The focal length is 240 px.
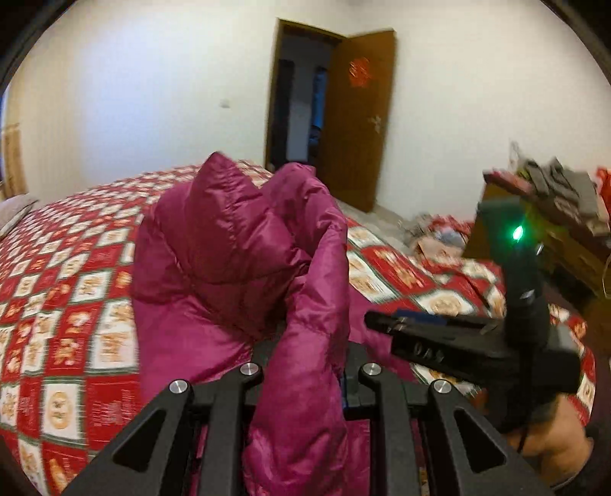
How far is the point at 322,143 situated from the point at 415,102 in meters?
1.328

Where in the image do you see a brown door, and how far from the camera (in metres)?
(359, 114), 2.009 metres

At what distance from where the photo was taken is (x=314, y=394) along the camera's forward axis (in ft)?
0.208

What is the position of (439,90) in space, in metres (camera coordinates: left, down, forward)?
(-1.043, -1.365, 1.268)

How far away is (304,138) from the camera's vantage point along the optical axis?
382.9cm

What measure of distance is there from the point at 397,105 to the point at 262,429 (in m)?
2.391

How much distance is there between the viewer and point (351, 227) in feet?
1.785

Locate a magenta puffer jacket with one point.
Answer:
[228,248]

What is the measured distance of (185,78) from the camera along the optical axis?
1.381 metres

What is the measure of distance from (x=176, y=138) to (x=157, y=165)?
295 mm

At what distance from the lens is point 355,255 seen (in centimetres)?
43.7

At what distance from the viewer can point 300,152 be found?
393.4 centimetres

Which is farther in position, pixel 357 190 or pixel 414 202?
pixel 357 190

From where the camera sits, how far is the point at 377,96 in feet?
5.742

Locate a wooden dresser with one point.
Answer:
[564,244]

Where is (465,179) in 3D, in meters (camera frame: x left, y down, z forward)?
(-1.154, -0.619, 1.368)

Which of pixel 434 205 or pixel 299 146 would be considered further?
pixel 299 146

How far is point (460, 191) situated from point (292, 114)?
317.3cm

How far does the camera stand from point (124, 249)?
387 millimetres

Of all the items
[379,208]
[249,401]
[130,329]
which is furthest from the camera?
[379,208]
